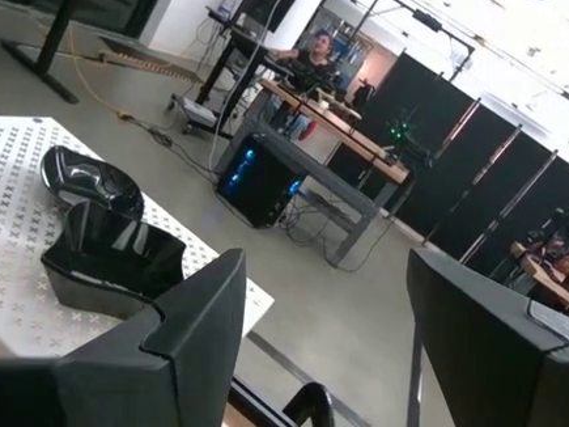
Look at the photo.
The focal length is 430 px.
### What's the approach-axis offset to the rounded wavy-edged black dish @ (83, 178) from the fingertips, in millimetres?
242

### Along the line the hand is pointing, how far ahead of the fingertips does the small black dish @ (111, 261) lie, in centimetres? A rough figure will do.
19

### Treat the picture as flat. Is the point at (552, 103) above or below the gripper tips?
above

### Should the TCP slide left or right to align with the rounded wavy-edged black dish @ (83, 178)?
left

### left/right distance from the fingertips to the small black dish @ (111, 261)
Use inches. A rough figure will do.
6 left

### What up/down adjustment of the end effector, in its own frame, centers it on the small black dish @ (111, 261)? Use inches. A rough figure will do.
4 down

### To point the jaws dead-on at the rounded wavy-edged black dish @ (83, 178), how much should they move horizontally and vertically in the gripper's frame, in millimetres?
189 left, then 60 down

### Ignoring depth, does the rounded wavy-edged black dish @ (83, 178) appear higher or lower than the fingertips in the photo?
higher

